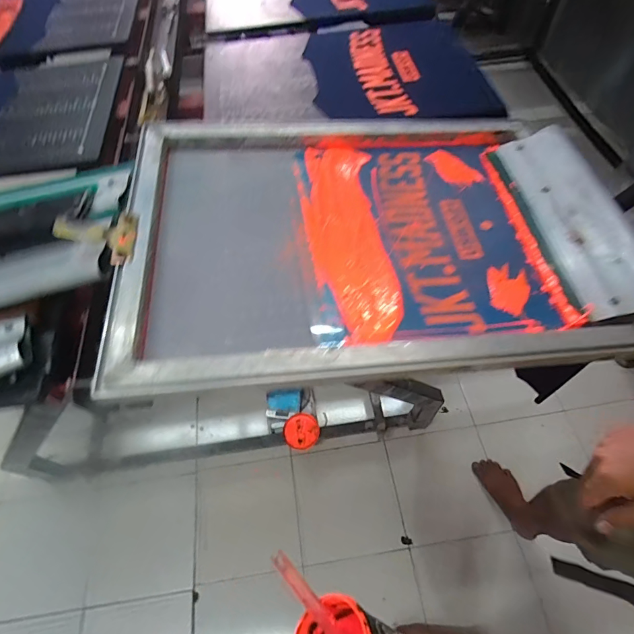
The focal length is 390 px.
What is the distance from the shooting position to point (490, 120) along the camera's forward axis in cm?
67.7

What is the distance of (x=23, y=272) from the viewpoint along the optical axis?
20.30 inches

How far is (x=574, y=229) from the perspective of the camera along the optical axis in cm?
54.9

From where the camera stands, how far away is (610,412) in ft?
3.891

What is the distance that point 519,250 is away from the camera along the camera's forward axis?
1.854 feet

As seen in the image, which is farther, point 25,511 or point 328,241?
point 25,511

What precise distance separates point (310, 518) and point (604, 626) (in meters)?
0.714

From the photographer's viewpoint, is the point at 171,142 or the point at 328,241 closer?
the point at 328,241

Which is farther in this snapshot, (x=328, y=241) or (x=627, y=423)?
(x=627, y=423)

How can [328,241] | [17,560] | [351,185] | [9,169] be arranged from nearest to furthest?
[328,241]
[351,185]
[9,169]
[17,560]

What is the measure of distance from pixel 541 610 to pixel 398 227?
103.9cm

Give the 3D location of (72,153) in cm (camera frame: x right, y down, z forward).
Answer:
(-46.4, -31.0, 74.6)

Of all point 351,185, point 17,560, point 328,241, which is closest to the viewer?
point 328,241

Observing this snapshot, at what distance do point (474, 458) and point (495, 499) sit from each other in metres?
0.127

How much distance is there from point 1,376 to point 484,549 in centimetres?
117.2

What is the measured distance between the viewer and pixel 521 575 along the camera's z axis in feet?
3.364

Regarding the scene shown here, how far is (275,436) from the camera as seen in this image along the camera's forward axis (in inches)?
47.62

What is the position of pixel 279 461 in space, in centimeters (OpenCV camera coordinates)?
(-11.3, 43.7, 119.0)

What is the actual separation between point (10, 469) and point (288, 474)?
2.415ft

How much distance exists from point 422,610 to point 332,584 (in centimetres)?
23.3

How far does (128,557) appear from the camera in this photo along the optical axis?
1.087 metres

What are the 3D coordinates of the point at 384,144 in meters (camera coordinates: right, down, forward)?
(0.115, -0.293, 0.668)

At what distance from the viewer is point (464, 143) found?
0.685 metres
